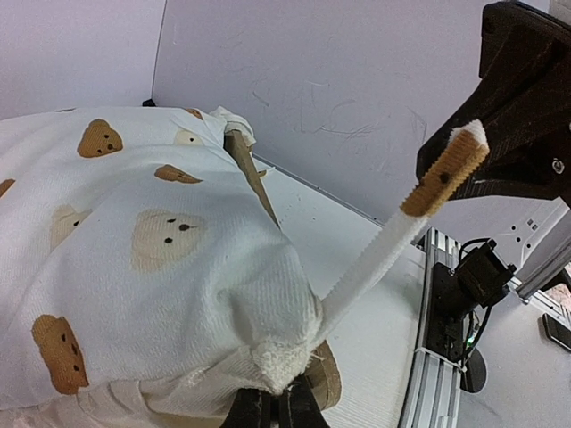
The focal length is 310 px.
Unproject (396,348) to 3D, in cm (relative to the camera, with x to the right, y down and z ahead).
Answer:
(17.4, 20.4, 39.4)

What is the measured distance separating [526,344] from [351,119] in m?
0.597

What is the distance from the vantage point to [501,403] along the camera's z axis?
1.097 feet

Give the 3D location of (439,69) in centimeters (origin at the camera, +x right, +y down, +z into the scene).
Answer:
(27.7, -24.0, 43.7)

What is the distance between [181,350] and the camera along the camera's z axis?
91 millimetres

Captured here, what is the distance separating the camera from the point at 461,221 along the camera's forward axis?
56.1cm

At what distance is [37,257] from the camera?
0.132 m

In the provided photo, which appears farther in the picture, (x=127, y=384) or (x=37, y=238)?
(x=37, y=238)

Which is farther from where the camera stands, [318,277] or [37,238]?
[318,277]

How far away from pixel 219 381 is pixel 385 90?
0.537 metres

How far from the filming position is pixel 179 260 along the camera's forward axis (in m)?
0.115

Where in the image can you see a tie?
(384,251)

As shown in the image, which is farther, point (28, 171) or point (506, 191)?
point (28, 171)

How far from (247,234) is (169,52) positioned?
688mm

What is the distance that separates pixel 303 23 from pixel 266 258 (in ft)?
1.730

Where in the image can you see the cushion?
(161, 242)

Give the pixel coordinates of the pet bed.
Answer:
(251,174)

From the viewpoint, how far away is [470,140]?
3.16 inches

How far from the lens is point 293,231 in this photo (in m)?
0.512

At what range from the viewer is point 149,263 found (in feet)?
0.381
